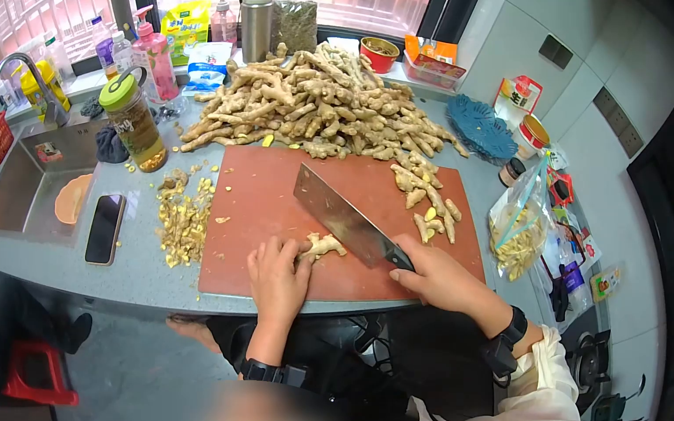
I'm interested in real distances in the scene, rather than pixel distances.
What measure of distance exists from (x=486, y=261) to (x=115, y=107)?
0.770 metres

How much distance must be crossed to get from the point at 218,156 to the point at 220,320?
420mm

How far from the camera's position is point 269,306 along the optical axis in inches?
13.72

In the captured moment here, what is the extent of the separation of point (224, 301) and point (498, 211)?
0.573m

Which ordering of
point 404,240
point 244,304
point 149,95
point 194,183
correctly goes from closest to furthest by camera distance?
point 404,240, point 244,304, point 194,183, point 149,95

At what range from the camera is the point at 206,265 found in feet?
1.272

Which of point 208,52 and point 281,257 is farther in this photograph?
point 208,52

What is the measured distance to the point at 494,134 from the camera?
745mm

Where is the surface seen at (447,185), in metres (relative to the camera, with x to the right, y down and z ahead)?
(0.253, -0.056, 0.574)

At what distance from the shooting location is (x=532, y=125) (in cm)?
67.1

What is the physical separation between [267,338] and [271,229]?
0.610ft

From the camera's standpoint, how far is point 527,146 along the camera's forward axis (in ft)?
2.263

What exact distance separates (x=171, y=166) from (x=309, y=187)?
312 mm

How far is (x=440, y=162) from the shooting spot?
64.0cm

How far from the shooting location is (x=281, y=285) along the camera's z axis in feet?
1.154

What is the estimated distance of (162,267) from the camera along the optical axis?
38.2 cm

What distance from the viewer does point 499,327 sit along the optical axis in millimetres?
274

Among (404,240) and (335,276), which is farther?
(335,276)

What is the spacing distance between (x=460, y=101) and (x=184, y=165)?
31.59 inches

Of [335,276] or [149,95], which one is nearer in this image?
[335,276]

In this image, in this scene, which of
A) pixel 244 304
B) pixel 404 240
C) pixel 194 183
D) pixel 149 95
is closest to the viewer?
pixel 404 240

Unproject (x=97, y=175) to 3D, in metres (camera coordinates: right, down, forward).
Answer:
(-0.537, -0.083, 0.423)

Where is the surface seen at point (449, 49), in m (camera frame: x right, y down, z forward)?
(0.401, -0.551, 0.748)
